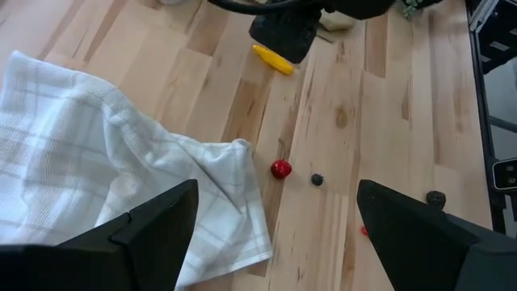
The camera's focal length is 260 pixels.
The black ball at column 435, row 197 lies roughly 333 mm from the fingertips.
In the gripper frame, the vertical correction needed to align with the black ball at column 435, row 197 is 127 mm down.
